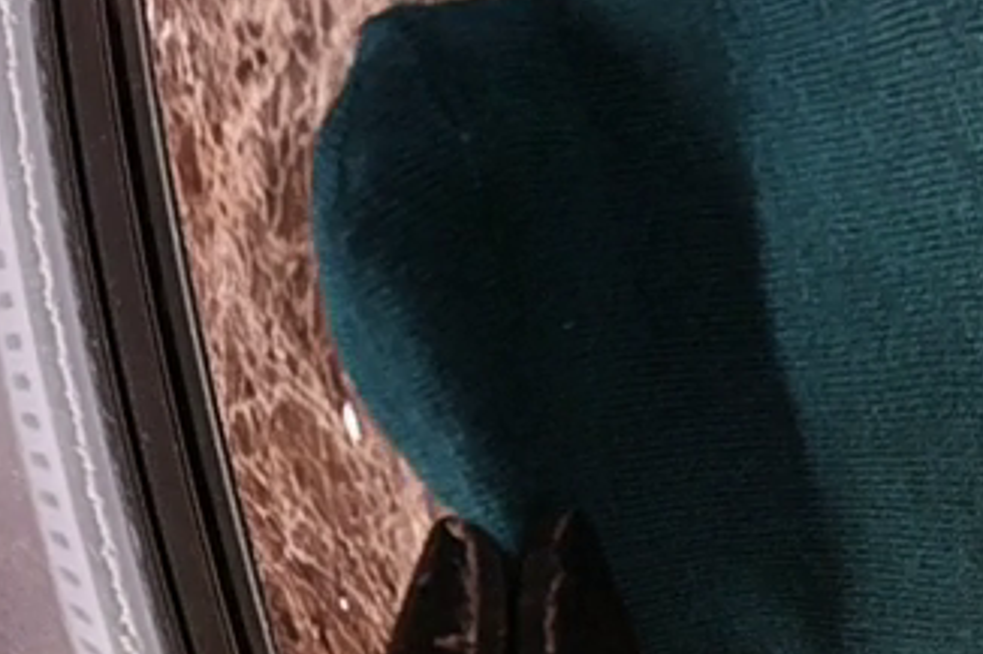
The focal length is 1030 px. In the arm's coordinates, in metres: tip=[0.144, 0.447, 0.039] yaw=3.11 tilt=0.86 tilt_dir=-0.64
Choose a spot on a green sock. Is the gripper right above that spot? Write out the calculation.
Green sock: pixel (969, 248)
Where the gripper would land: (619, 521)
Offset right in the image ~ 0.027 m
Offset up in the image ~ 0.028 m
Image right, in the arm's axes = (cos(yaw), sin(yaw)) = (cos(3.11), sin(3.11)) = (-1.000, 0.032)
Image up, in the arm's axes = (-sin(yaw), cos(yaw)) = (-0.032, -1.000)
Move = offset right * image right + offset up * image up = 0.027 * (-1.000, 0.032) + 0.028 * (-0.032, -1.000) = (-0.028, -0.027) m
Goal = tip + move = (0.144, 0.447) + (-0.028, -0.027) = (0.116, 0.420) m
Distance to move = sqrt((-0.028)**2 + (-0.027)**2) = 0.039 m
Lined up (within 0.02 m)? 0.039 >= 0.02, so no
